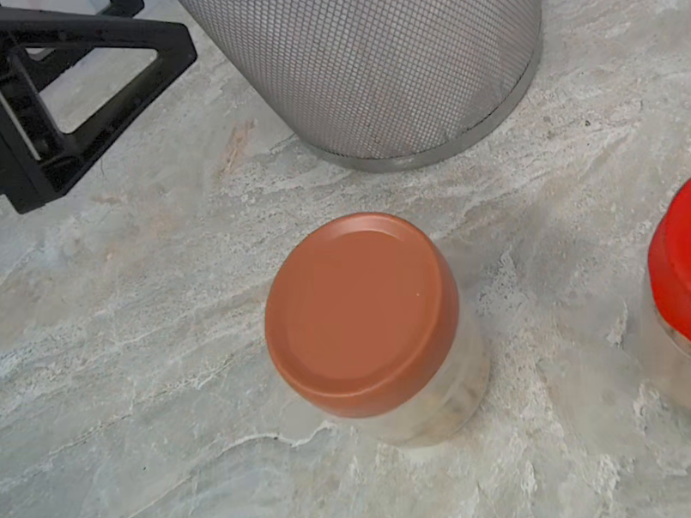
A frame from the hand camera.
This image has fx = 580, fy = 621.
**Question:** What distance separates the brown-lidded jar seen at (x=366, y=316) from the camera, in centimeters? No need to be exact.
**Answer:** 25

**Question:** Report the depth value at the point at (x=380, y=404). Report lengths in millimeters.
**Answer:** 243

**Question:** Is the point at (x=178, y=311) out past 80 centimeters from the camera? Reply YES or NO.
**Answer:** NO

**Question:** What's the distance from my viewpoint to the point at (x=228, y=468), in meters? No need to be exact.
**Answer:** 0.37

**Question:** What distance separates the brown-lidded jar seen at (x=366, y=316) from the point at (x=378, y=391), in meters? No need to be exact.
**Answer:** 0.03

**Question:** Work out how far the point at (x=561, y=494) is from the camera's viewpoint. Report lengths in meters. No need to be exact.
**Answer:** 0.29

